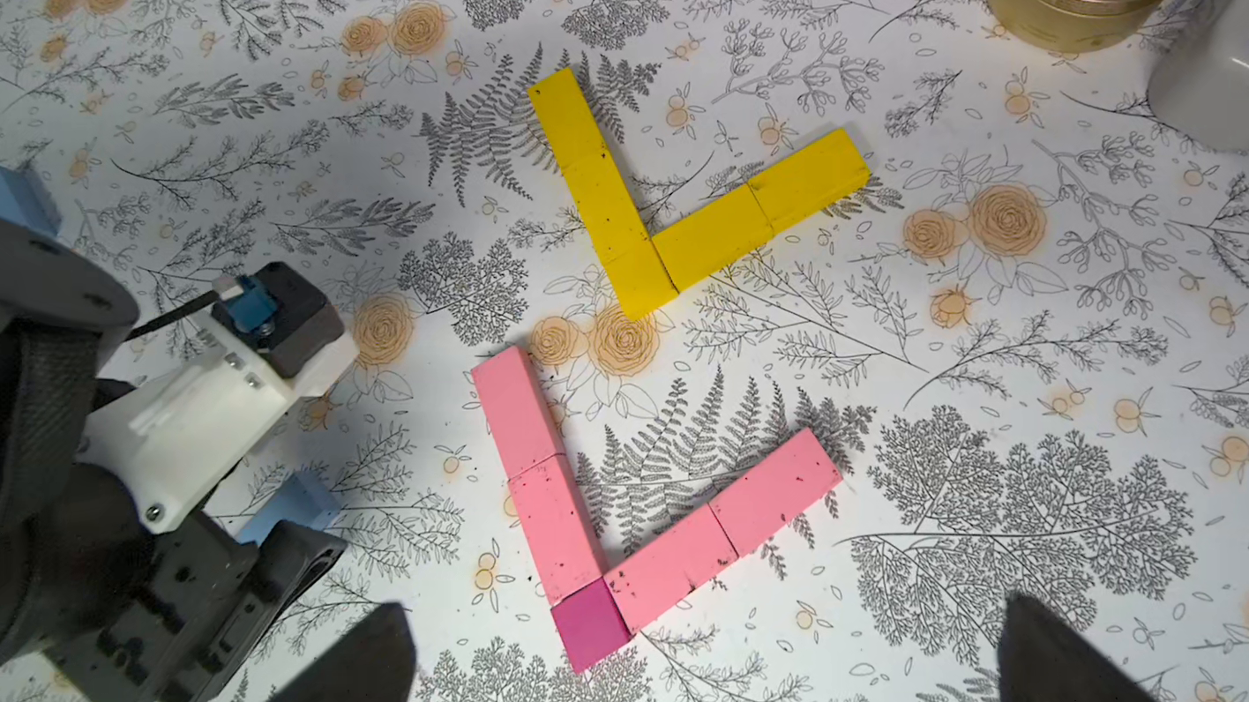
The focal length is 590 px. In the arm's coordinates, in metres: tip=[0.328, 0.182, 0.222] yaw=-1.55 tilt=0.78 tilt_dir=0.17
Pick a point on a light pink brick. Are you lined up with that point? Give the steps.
Light pink brick: pixel (506, 381)
Spot straight below the gripper: (761, 544)
Gap right in the picture: about -0.135 m
Gap up in the picture: about 0.074 m
Picture right, in the arm's axes = (cos(yaw), sin(yaw)) = (cos(-1.55), sin(-1.55)) = (0.021, -1.000)
Picture up, in the arm's axes = (-sin(yaw), cos(yaw)) = (1.000, 0.021)
Move = gap right * picture right + gap up * picture up = -0.135 * (0.021, -1.000) + 0.074 * (1.000, 0.021) = (0.071, 0.137) m
Goal = tip + move = (0.328, 0.182) + (0.071, 0.137) = (0.399, 0.319) m
Length of the move = sqrt(0.071^2 + 0.137^2) = 0.154 m
Lined up (within 0.02 m)? 0.154 >= 0.02, so no
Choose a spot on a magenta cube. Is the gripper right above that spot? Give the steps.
Magenta cube: pixel (588, 616)
Spot straight below the gripper: (761, 544)
Gap right in the picture: about -0.084 m
Gap up in the picture: about -0.031 m
Picture right, in the arm's axes = (cos(yaw), sin(yaw)) = (cos(-1.55), sin(-1.55)) = (0.021, -1.000)
Picture up, in the arm's axes = (-sin(yaw), cos(yaw)) = (1.000, 0.021)
Move = gap right * picture right + gap up * picture up = -0.084 * (0.021, -1.000) + (-0.031) * (1.000, 0.021) = (-0.033, 0.083) m
Goal = tip + move = (0.328, 0.182) + (-0.033, 0.083) = (0.295, 0.265) m
Length of the move = sqrt((-0.033)^2 + 0.083^2) = 0.089 m
Lined up (within 0.02 m)? 0.089 >= 0.02, so no
